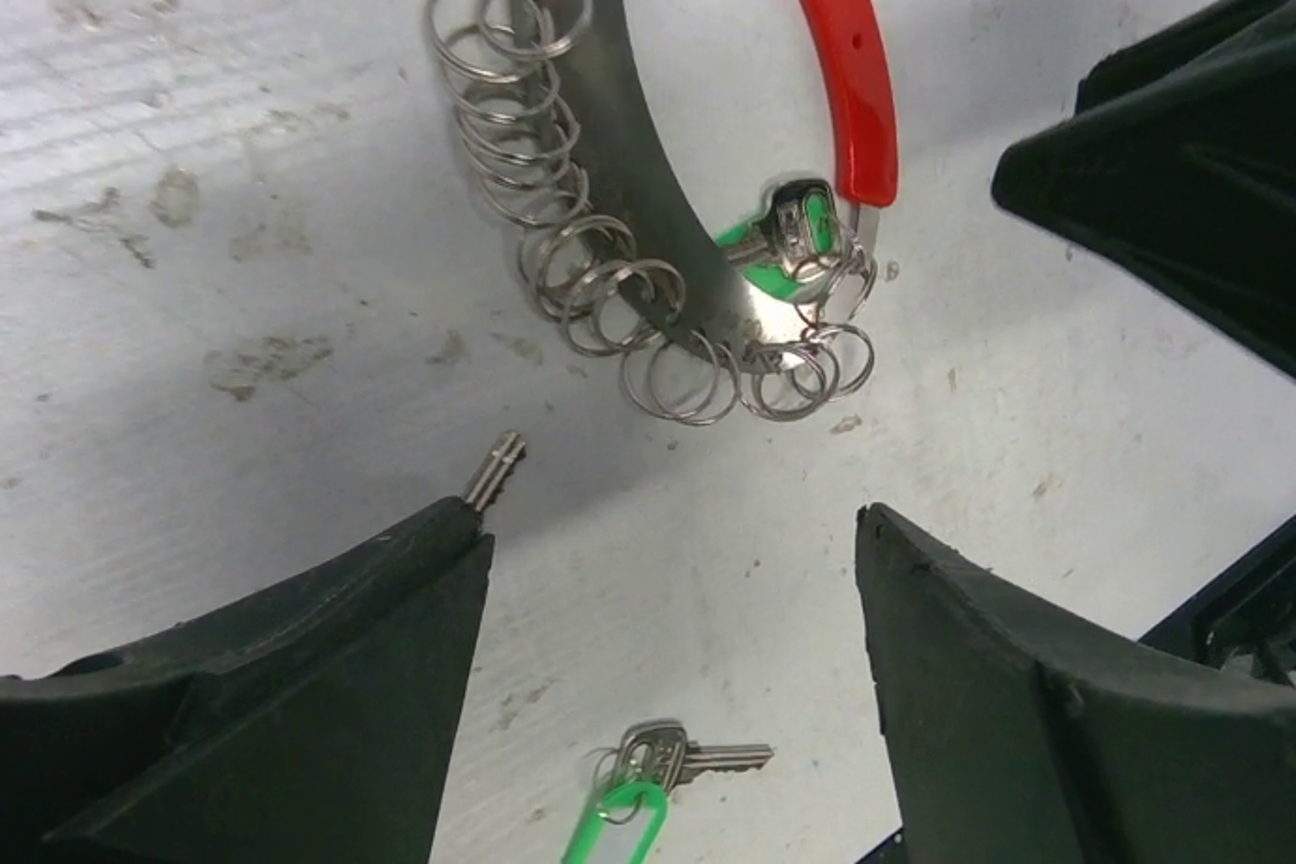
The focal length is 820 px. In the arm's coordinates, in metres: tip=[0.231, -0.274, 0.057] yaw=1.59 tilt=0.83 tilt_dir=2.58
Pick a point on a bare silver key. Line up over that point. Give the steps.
Bare silver key: pixel (507, 452)
Going straight down, the gripper lands at: (566, 457)
Offset right in the image ≈ -0.015 m
Offset up in the image ≈ 0.003 m
Image right, in the arm's axes = (cos(yaw), sin(yaw)) = (cos(1.59), sin(1.59)) = (-0.019, 1.000)
Image up, in the arm's axes = (-sin(yaw), cos(yaw)) = (-1.000, -0.019)
Move = offset right · image right + offset up · image up = -0.015 · (-0.019, 1.000) + 0.003 · (-1.000, -0.019) = (-0.003, -0.015) m
Target = tip + move = (0.231, -0.274) + (-0.003, -0.015) = (0.228, -0.289) m
Distance to move = √((-0.003)² + (-0.015)²) = 0.015 m
Already lined up (within 0.02 m)? 0.015 < 0.02, so yes
